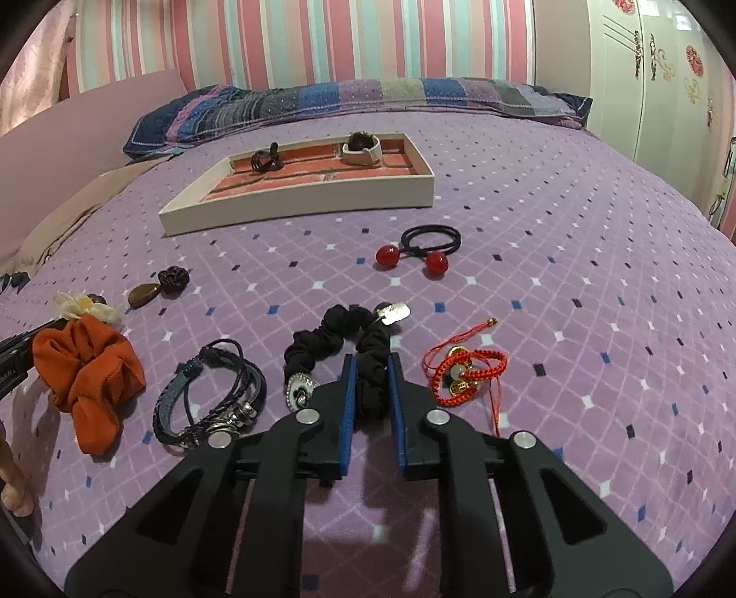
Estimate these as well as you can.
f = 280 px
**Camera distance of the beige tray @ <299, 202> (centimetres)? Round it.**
about 28 cm

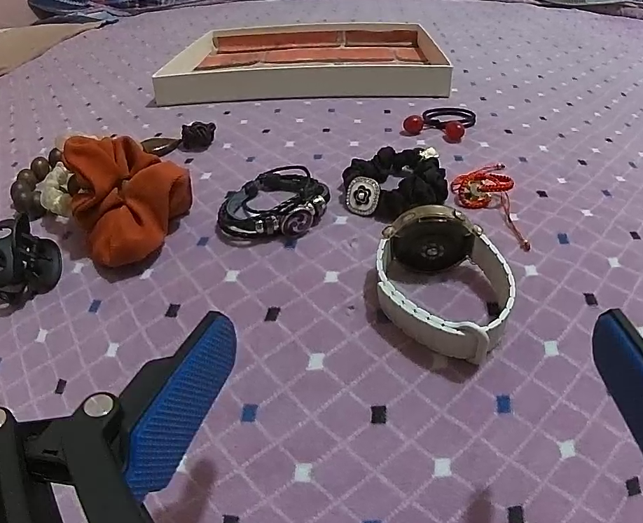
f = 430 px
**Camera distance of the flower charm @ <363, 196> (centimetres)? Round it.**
about 26 cm

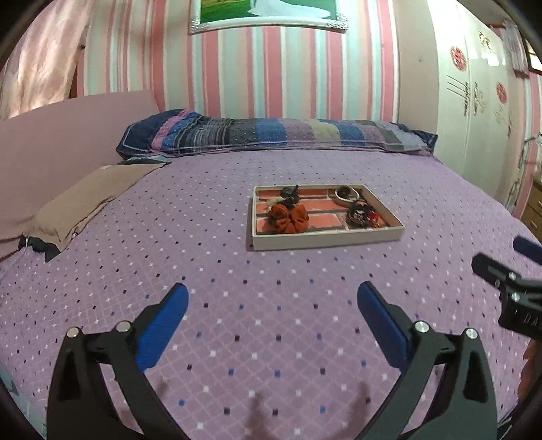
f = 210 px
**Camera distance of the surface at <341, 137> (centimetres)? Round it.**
about 113 cm

